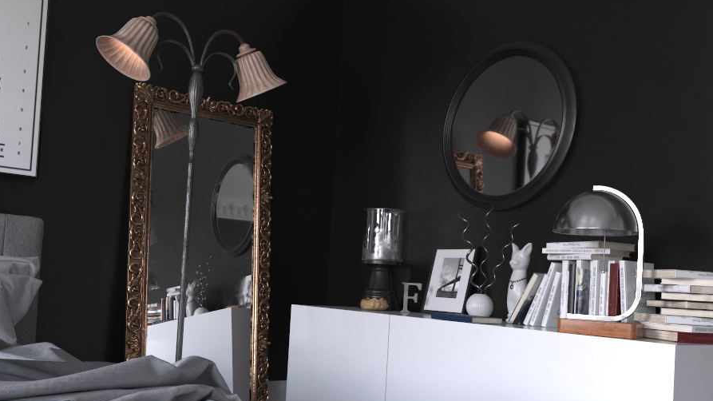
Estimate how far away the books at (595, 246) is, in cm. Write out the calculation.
Edges: (545, 246), (635, 245)
Real span ≈ 40.7 cm
Span in the image = √((635 − 545)² + (246 − 245)²) = 90 px
Focal length ≈ 710 px
Distance = focal length × real span / span in the image = 710 × 40.7 / 90 = 321.1 cm
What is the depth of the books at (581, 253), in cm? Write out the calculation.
Edges: (542, 251), (630, 253)
Real span ≈ 39.8 cm
Span in the image = √((630 − 542)² + (253 − 251)²) = 88 px
Distance = focal length × real span / span in the image = 710 × 39.8 / 88 = 321.1 cm
